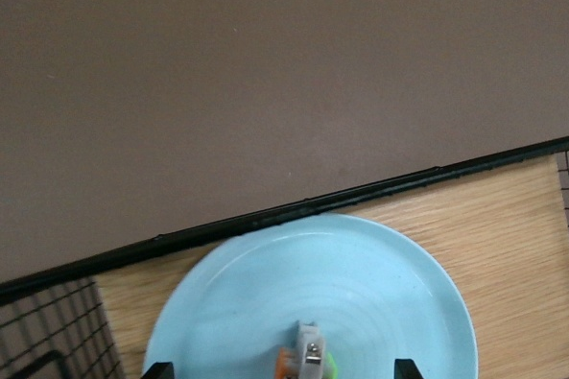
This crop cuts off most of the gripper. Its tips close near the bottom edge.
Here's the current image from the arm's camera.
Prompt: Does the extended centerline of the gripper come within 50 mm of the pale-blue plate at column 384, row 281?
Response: No

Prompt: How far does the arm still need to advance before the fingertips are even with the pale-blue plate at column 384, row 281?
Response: 60 mm

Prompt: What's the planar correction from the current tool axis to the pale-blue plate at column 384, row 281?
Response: Right by 54 mm, then up by 26 mm

